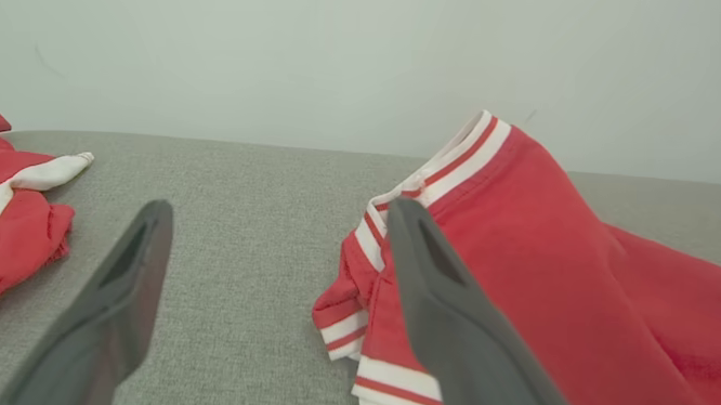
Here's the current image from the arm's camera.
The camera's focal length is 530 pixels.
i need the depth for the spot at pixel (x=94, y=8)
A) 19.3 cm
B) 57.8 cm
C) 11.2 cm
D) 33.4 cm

B)

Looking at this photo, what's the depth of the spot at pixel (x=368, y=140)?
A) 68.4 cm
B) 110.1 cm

A)

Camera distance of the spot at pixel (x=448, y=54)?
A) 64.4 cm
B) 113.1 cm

A)

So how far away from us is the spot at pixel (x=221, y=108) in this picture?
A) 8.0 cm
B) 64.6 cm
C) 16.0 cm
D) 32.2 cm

B)

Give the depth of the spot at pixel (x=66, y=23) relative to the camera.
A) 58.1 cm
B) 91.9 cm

A)

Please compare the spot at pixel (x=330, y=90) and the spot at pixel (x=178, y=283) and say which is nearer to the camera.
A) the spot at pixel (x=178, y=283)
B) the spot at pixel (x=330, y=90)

A)

